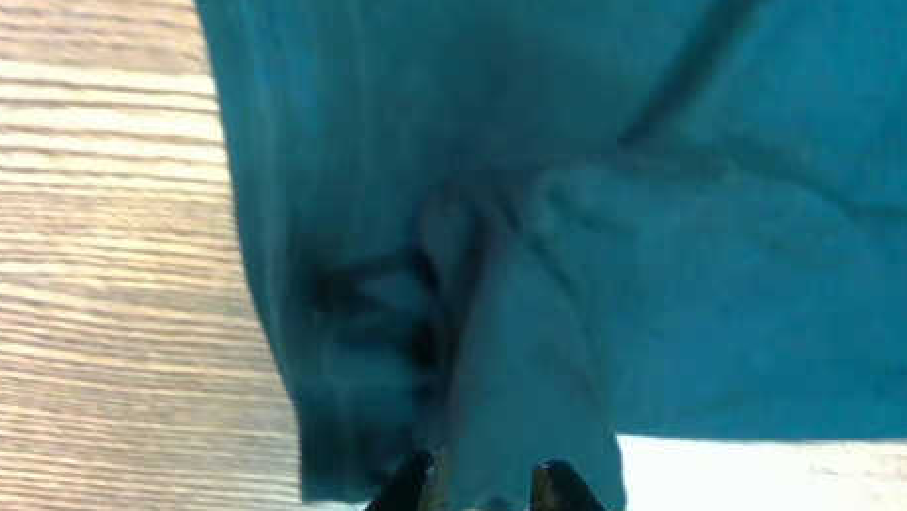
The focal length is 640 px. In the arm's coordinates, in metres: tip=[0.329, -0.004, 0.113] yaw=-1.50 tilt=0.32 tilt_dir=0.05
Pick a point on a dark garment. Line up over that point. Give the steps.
Dark garment: at (677, 150)
Spot straight below the gripper: (488, 315)
Offset right in the image ≈ 0.060 m
Offset up in the image ≈ 0.053 m
Image right, in the arm's axes = (cos(yaw), sin(yaw)) = (cos(-1.50), sin(-1.50)) = (0.071, -0.997)
Image up, in the arm's axes = (-sin(yaw), cos(yaw)) = (0.997, 0.071)
Move = offset right × image right + offset up × image up = 0.060 × (0.071, -0.997) + 0.053 × (0.997, 0.071) = (0.057, -0.056) m
Target = tip + move = (0.329, -0.004) + (0.057, -0.056) = (0.386, -0.060) m
Length of the move = √(0.057² + (-0.056)²) = 0.080 m
Lined up before the move (within 0.02 m)? 0.080 ≥ 0.02, so no
